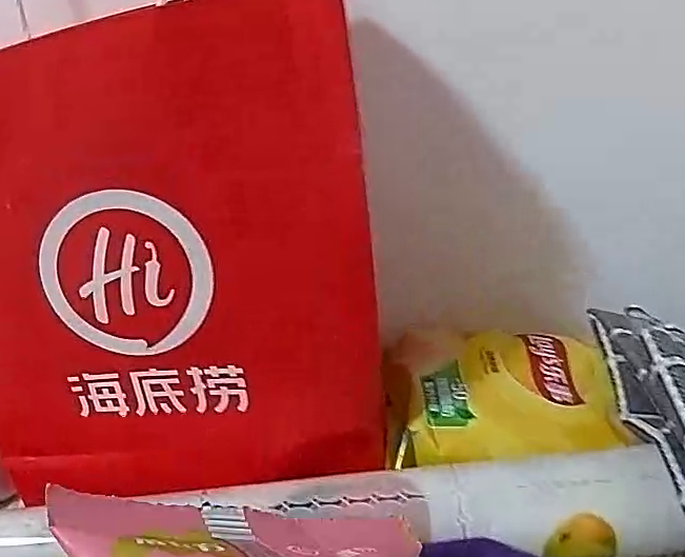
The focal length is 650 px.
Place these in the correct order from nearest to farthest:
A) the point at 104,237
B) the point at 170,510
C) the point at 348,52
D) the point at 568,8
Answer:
1. the point at 170,510
2. the point at 348,52
3. the point at 104,237
4. the point at 568,8

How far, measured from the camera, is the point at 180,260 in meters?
0.282

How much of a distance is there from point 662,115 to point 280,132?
25.6cm

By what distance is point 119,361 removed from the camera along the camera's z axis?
1.004 feet

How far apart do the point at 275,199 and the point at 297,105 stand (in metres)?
0.042

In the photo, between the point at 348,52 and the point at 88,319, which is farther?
the point at 88,319

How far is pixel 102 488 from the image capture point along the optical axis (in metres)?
0.337

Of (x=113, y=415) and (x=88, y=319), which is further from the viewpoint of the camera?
(x=113, y=415)

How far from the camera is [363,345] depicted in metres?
0.298

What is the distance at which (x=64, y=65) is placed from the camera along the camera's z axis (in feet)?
0.795

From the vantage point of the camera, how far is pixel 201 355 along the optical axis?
30.2cm

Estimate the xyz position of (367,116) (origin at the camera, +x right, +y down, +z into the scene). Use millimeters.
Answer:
(16, -95, 372)

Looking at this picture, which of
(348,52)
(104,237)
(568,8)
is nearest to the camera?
(348,52)

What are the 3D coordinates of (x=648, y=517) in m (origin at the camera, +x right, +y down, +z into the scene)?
(0.156, 0.108, 0.284)

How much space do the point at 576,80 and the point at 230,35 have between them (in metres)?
0.219

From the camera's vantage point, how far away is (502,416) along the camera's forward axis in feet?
1.138

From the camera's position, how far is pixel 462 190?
0.391 meters

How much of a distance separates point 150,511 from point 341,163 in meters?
0.179

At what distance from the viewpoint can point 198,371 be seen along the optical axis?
1.003 feet

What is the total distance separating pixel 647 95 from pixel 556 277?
13.7cm

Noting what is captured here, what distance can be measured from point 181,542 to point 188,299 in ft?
0.653

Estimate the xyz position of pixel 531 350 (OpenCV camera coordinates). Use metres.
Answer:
(0.118, 0.040, 0.395)

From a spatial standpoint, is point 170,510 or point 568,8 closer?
point 170,510
